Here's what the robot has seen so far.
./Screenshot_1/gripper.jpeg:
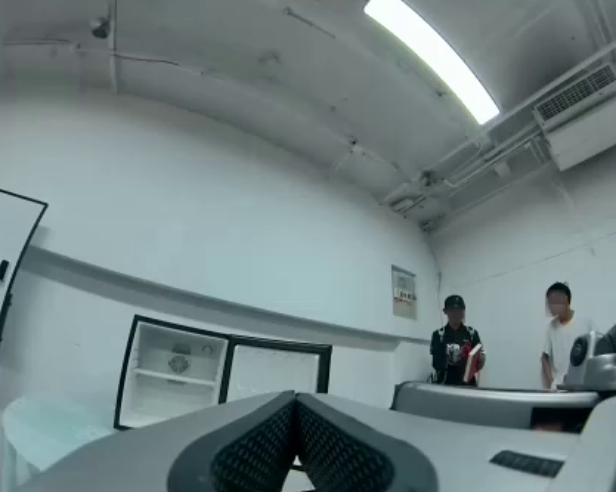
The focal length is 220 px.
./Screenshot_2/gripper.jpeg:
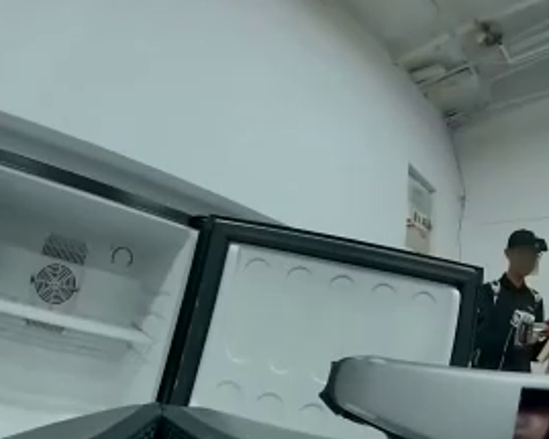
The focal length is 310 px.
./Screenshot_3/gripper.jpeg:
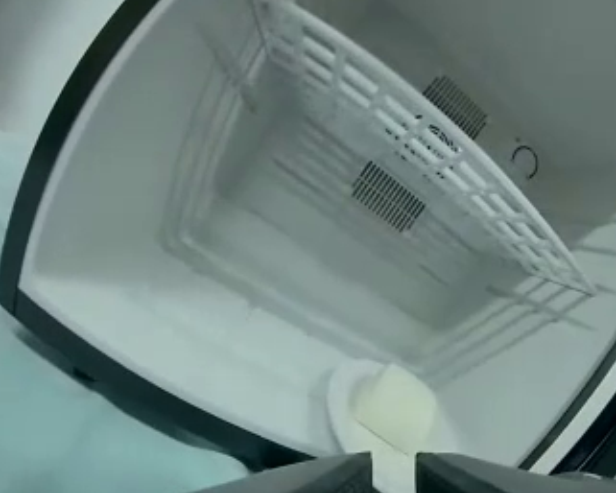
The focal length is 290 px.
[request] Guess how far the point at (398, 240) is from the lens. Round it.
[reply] 1ft
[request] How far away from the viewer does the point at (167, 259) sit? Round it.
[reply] 1ft
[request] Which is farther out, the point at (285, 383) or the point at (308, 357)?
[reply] the point at (308, 357)
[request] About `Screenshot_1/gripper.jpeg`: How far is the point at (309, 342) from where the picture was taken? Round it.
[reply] 5ft
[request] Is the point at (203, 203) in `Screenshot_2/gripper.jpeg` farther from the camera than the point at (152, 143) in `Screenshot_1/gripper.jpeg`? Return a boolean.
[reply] false
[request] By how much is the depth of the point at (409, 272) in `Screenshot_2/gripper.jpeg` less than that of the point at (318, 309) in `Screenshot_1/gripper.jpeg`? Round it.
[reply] 4ft
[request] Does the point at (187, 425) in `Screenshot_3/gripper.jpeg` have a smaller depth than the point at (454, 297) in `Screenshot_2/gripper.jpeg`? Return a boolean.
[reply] true
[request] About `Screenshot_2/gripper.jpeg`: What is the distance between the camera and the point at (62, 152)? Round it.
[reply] 3ft
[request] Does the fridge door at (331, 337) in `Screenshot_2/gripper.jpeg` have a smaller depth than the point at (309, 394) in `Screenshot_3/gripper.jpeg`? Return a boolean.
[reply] false
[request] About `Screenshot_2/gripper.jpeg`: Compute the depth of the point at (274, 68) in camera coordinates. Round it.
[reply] 5ft
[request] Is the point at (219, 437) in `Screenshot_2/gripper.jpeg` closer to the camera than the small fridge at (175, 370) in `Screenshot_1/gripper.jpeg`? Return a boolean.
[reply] true
